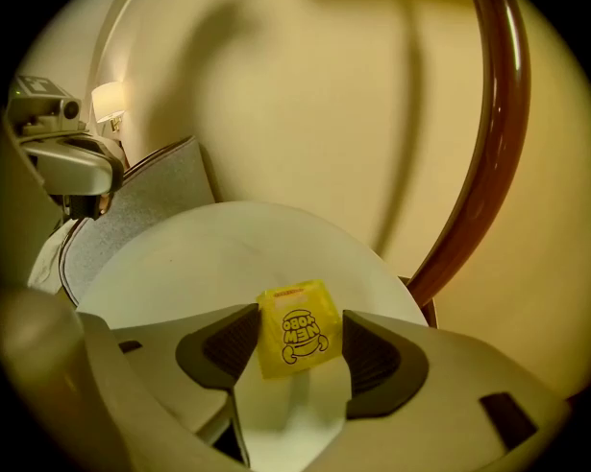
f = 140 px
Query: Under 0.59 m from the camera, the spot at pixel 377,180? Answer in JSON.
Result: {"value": true}
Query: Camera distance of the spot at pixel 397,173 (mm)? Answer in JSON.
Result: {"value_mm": 360}
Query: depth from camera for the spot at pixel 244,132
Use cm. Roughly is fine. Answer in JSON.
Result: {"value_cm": 43}
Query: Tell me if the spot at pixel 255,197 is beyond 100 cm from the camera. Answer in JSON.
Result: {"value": false}
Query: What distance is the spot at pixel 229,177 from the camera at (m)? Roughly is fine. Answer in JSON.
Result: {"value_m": 0.59}
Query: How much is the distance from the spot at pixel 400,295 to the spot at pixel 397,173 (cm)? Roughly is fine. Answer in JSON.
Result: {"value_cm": 41}
